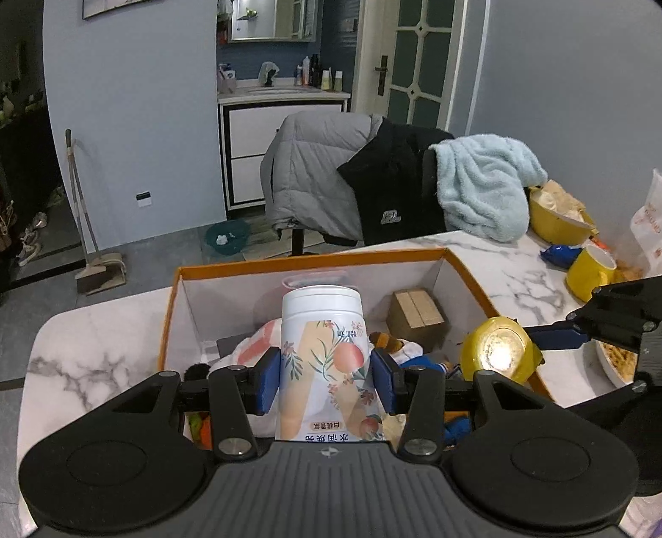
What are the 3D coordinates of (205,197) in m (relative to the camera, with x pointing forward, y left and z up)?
(1.616, 0.690, 0.402)

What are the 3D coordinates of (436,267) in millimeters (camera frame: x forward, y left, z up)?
(338, -117, 3)

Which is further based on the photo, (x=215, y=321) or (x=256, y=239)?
(x=256, y=239)

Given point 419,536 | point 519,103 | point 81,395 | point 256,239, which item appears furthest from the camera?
point 256,239

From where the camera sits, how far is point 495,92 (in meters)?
1.136

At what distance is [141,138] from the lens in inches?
50.07

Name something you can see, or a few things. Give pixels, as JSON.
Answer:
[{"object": "white marble table", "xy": [489, 258]}, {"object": "white bottle", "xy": [324, 334]}, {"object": "orange-rimmed storage box", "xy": [311, 260]}, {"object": "yellow mug", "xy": [591, 270]}, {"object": "small cardboard carton", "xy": [417, 319]}, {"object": "yellow bowl", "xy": [553, 224]}]

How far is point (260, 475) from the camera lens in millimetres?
49

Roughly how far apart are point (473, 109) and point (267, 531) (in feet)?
5.290

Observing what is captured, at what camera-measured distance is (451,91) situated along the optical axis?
4.157 ft

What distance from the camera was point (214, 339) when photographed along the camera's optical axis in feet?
1.080

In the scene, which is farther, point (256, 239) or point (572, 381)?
point (256, 239)

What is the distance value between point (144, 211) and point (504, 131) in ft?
6.142

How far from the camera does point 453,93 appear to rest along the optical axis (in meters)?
1.267

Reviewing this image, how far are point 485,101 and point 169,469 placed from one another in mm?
1599

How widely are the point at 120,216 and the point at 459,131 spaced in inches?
71.38

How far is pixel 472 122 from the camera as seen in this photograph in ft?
4.248

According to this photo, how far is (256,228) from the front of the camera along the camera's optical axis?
5.583ft
